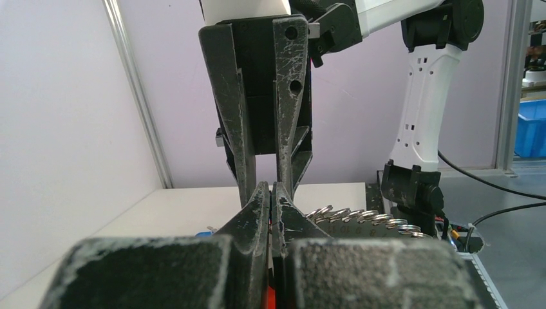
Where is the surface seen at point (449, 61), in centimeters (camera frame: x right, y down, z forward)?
(25.5, -13.9, 40.2)

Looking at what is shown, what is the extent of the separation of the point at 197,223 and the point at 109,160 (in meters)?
0.34

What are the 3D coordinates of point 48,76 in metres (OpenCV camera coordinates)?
(-0.538, -0.191, 0.652)

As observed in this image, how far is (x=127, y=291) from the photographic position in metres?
0.03

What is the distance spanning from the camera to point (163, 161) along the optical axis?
3.243 feet

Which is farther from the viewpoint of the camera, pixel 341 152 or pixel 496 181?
pixel 341 152

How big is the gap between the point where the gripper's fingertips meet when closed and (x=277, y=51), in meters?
0.08

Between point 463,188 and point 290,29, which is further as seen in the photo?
point 463,188

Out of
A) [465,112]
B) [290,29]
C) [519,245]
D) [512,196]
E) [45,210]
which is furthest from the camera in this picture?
[465,112]

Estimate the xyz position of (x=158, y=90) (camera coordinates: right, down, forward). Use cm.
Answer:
(-38.3, -21.6, 90.3)

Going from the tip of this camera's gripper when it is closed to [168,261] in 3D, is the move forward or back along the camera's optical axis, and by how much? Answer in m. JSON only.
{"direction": "back", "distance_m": 0.118}

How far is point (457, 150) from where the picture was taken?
2.377 ft

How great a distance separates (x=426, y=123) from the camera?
42.4cm

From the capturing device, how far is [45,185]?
0.64m

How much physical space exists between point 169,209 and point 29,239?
31.1 cm

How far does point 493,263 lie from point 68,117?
0.94m

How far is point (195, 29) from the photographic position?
80.2 cm

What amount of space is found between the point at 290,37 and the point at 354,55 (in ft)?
2.01

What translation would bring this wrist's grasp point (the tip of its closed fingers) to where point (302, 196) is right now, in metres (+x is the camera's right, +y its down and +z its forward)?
(0.077, 0.091, 0.604)

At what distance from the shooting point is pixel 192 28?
804mm

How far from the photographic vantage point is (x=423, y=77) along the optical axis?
41.8cm

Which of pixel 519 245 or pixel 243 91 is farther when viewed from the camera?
pixel 519 245

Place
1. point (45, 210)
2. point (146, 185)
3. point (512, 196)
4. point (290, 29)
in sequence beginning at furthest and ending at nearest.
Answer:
point (146, 185)
point (45, 210)
point (512, 196)
point (290, 29)

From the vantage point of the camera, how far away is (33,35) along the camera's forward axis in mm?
625

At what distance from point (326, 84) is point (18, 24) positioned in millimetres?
720

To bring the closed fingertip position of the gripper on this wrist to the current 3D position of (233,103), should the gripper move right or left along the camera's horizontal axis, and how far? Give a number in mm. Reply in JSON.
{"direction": "left", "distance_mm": 23}

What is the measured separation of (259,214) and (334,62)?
2.337 ft
